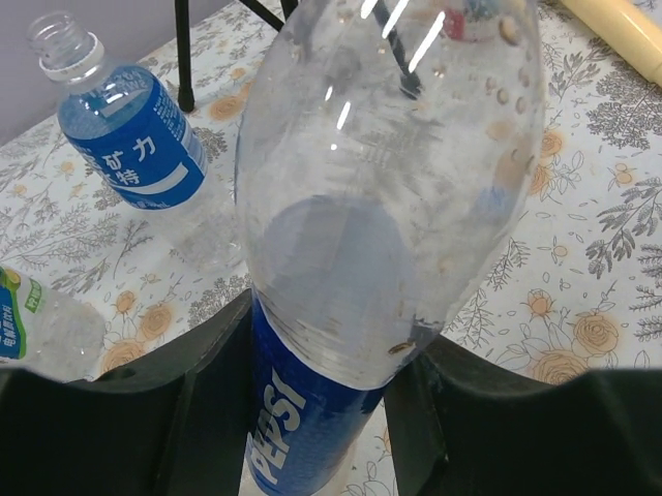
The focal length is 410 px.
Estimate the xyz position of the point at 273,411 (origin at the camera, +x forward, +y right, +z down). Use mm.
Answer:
(108, -13, 43)

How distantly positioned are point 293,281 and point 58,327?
0.288 m

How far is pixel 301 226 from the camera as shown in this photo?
6.8 centimetres

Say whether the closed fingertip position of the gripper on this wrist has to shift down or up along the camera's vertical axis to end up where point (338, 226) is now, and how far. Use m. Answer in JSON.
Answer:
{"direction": "up", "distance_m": 0.022}

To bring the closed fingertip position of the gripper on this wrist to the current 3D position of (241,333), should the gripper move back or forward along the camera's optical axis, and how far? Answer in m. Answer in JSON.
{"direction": "back", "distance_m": 0.037}

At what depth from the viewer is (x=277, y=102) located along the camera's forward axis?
0.068 metres

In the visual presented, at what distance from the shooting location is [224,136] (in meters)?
0.433

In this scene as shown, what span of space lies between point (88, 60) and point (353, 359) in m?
0.207

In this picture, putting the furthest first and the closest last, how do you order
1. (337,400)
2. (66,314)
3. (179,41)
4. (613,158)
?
(179,41), (613,158), (66,314), (337,400)

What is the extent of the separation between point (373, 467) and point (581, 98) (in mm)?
367

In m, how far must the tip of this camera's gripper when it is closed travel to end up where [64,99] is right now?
0.178

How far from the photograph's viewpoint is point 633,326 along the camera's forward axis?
27.1cm

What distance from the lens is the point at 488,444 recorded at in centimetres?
5.4

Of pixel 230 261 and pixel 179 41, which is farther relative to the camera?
pixel 179 41

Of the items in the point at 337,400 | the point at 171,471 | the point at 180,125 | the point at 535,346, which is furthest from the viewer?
the point at 535,346

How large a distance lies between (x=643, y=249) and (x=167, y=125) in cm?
34.0

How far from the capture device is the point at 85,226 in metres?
0.407

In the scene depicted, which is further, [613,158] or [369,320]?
[613,158]

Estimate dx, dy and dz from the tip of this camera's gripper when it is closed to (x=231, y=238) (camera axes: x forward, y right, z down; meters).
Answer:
(0.186, -0.074, -0.029)

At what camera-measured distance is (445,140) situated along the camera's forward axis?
0.064 m

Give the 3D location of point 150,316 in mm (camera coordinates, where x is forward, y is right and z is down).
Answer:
(343, -146, 55)

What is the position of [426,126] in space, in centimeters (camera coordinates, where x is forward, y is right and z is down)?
(6.3, 1.6, -2.0)

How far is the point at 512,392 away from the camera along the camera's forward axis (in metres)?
0.062

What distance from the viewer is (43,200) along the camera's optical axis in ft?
1.433

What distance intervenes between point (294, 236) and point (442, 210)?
25 mm

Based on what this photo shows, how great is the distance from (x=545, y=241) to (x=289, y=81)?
30.3 centimetres

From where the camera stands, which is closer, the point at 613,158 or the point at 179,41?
the point at 613,158
